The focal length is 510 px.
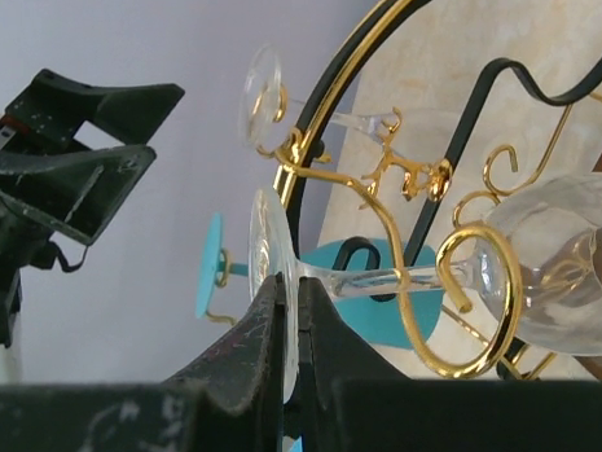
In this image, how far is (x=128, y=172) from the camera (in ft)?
1.108

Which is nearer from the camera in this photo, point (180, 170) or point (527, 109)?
point (527, 109)

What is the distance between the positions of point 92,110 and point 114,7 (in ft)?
1.261

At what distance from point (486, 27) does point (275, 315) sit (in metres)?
0.535

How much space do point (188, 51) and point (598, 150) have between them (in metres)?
0.587

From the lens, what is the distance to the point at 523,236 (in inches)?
6.89

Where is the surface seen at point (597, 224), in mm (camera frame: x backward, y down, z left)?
(-173, 0, -103)

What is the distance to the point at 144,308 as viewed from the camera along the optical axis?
34.72 inches

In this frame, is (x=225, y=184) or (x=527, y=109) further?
(x=225, y=184)

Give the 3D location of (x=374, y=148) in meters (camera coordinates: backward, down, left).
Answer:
(-0.733, -0.113, -0.107)

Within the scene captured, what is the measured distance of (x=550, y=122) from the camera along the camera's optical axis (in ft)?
1.472

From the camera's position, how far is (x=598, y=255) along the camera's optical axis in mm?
169

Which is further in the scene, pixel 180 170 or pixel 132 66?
pixel 180 170

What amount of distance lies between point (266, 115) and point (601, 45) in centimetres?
29.7

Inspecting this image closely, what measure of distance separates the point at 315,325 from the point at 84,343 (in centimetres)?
86.9

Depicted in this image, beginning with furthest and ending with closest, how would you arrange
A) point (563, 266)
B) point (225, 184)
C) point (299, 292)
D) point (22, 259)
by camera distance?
point (225, 184)
point (22, 259)
point (563, 266)
point (299, 292)

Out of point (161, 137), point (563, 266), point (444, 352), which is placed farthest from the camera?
point (161, 137)

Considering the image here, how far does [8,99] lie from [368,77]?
1.712 feet

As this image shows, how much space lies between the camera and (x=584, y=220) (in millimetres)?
174

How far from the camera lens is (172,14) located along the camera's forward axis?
0.740 metres

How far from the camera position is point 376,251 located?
0.269 metres

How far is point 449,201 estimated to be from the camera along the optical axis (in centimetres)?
56.5

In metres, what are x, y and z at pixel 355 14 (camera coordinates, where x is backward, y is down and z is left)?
(-0.830, -0.352, -0.091)
